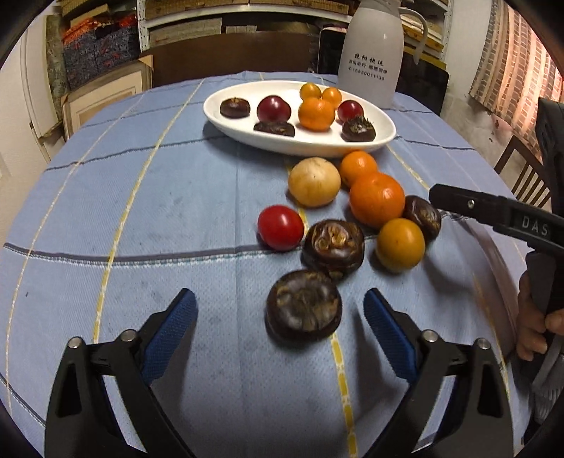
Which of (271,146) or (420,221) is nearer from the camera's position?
(420,221)

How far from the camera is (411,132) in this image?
0.32m

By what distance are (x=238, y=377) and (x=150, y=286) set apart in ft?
0.27

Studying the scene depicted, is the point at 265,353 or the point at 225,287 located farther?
the point at 225,287

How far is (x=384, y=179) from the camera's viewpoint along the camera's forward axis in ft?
0.50

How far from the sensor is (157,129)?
26.7cm

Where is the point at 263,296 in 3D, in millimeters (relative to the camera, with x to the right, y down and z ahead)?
(-9, 40, 129)

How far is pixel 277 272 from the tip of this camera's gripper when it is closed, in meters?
0.01

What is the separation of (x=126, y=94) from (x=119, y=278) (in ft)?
3.91

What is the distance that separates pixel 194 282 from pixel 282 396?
8.8 cm

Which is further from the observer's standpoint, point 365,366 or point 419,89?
point 419,89

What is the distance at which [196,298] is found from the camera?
125 millimetres

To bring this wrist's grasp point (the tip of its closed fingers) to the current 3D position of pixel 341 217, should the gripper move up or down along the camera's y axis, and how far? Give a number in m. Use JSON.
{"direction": "up", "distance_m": 0.047}

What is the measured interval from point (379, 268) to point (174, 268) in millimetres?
146

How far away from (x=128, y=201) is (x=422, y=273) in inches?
10.61

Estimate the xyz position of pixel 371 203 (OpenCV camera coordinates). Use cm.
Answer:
(6.7, -2.1, 14.6)

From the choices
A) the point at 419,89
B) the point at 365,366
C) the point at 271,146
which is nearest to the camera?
the point at 365,366

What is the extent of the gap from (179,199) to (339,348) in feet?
0.56

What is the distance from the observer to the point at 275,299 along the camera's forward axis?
108 mm

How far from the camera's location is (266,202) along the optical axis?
7.02 inches

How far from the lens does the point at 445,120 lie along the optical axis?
1.08m

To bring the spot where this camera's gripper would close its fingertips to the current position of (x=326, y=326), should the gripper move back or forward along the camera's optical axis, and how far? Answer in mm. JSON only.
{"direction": "back", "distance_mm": 30}

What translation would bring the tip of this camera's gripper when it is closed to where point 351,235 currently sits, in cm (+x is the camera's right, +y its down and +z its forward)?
(4.7, -3.3, 0.5)

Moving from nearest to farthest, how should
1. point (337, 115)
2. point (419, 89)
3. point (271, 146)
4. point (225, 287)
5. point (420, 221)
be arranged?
point (225, 287)
point (420, 221)
point (271, 146)
point (337, 115)
point (419, 89)

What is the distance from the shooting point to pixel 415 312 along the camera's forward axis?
0.404 ft

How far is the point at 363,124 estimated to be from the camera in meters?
0.22

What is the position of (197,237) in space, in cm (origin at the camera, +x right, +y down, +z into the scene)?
(-6.0, 0.4, 15.3)
